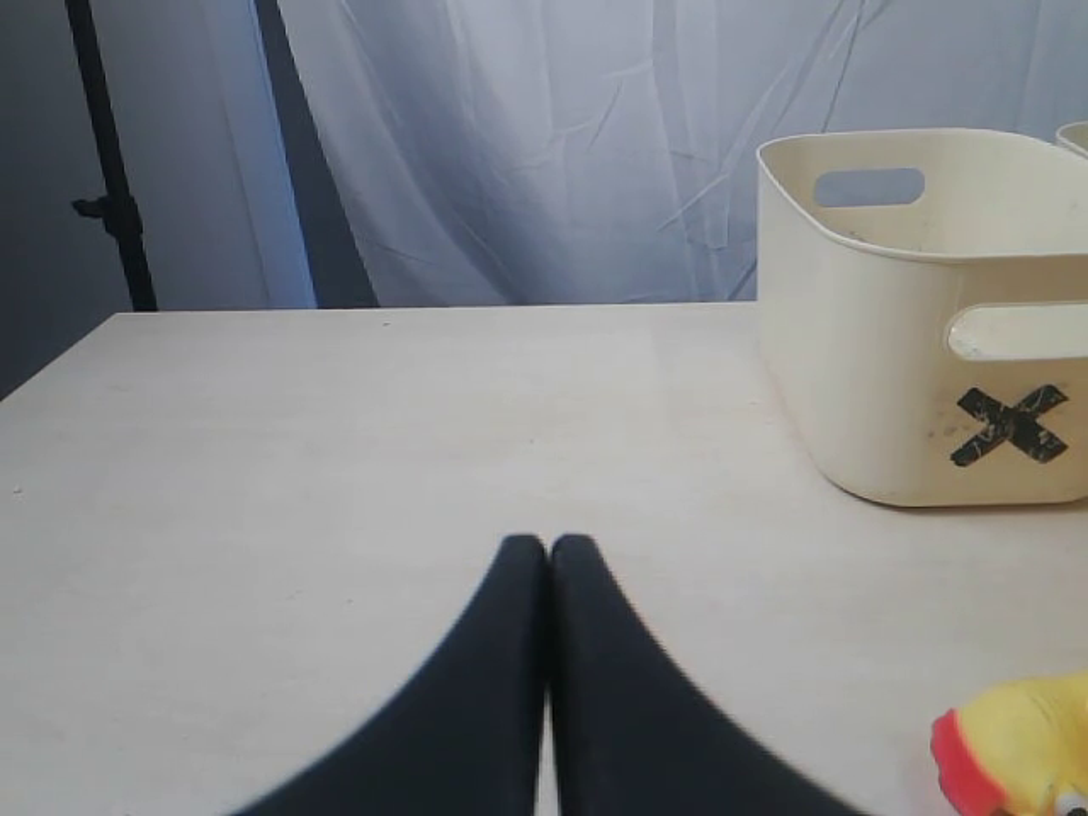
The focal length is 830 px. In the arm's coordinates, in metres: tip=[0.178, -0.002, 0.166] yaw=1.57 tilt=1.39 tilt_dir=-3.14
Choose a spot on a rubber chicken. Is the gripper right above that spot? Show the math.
Rubber chicken: pixel (1010, 748)
Where the gripper would land: below the image
Error right in the image: about 0.150 m
Error up in the image: about 0.088 m
Image right, in the arm's axes = (cos(yaw), sin(yaw)) = (cos(1.57), sin(1.57)) = (0.001, 1.000)
Image up, in the arm's axes = (-sin(yaw), cos(yaw)) = (-1.000, 0.001)
Move = error right * image right + error up * image up = 0.150 * (0.001, 1.000) + 0.088 * (-1.000, 0.001) = (-0.088, 0.150) m
Goal = tip + move = (0.178, -0.002) + (-0.088, 0.150) = (0.090, 0.148) m
Distance to move = sqrt((-0.088)^2 + 0.150^2) = 0.174 m
Lined up (within 0.02 m)? 0.174 >= 0.02, so no
